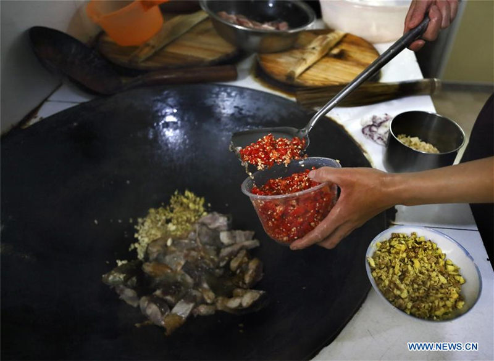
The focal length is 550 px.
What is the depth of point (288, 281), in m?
0.919
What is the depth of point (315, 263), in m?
0.902
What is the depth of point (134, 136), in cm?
112.5
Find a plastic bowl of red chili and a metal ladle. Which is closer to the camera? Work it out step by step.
Plastic bowl of red chili: at (291, 198), depth ≈ 74.9 cm
Metal ladle: at (334, 101), depth ≈ 88.1 cm
Depths: 74.9 < 88.1
Closer: plastic bowl of red chili
